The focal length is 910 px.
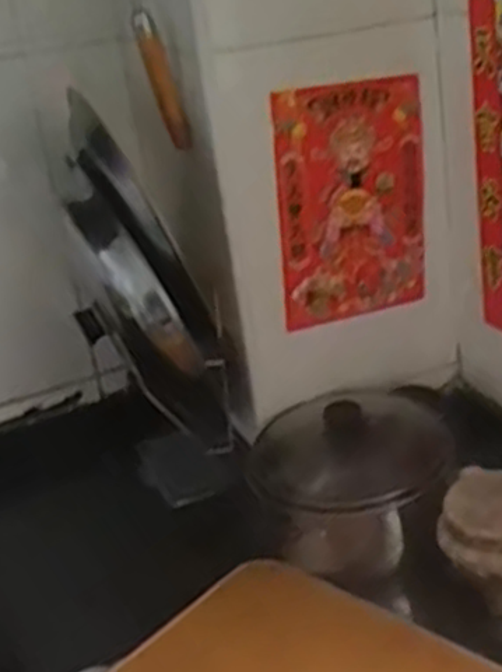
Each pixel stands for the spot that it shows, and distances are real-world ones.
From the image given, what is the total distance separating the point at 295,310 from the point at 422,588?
30.2 centimetres

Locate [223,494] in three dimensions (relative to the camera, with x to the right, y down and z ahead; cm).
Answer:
(-2.8, 17.2, 103.0)

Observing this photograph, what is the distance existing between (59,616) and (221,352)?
0.320 metres

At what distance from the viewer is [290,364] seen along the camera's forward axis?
99.9cm

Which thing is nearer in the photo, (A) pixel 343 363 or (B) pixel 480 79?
(B) pixel 480 79

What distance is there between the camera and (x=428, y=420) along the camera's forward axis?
3.109 ft

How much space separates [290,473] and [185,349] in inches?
7.37

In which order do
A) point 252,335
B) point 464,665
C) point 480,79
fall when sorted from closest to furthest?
point 464,665 → point 480,79 → point 252,335

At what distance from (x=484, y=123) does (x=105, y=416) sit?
60.7 cm

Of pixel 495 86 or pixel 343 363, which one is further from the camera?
pixel 343 363

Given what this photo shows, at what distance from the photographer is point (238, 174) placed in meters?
0.891

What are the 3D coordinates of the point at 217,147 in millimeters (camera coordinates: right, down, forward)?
(-32, -182, 876)

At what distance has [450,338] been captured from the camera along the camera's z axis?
1.040 meters

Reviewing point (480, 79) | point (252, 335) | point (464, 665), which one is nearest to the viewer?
point (464, 665)

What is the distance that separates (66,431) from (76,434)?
0.014 m

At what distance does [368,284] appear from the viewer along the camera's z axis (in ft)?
3.224

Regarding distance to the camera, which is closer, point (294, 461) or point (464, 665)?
point (464, 665)

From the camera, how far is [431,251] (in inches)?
39.06

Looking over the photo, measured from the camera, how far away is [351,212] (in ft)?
3.071

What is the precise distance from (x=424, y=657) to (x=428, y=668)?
0.038ft

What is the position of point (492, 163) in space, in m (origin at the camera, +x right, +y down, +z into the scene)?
(0.242, -0.173, 0.886)

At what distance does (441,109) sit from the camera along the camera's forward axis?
3.041 feet

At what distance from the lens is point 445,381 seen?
107.0cm
